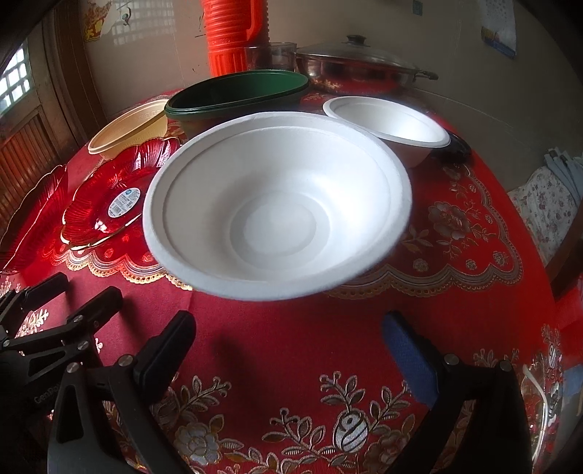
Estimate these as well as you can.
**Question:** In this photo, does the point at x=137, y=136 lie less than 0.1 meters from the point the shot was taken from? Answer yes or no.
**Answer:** No.

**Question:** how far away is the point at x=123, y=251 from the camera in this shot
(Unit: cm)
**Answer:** 15.4 centimeters.

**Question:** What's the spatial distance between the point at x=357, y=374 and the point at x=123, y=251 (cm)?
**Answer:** 19.6 centimeters.

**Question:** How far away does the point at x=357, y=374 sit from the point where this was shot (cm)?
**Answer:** 10.2 centimeters.

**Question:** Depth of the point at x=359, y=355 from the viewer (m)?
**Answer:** 0.108 meters.

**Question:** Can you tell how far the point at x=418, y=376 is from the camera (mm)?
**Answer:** 68 millimeters.

